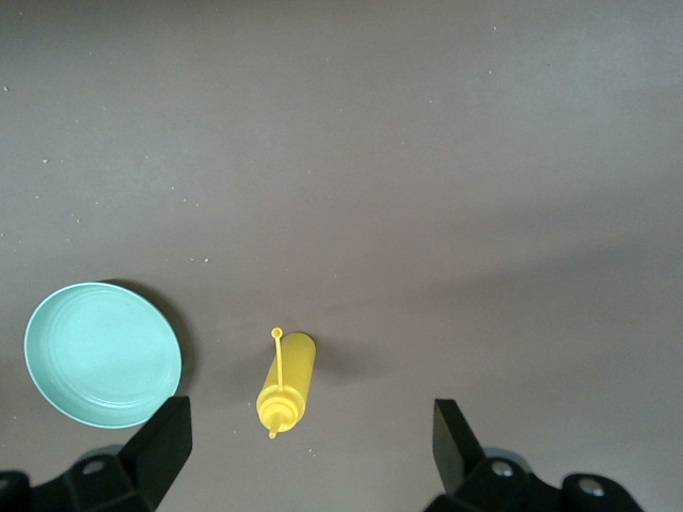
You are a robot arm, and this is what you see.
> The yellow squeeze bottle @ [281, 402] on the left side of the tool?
Yes.
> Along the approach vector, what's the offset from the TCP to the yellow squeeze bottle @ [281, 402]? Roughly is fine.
21cm.
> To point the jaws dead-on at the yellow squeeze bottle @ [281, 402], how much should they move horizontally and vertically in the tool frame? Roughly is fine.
5cm left, 10cm down.
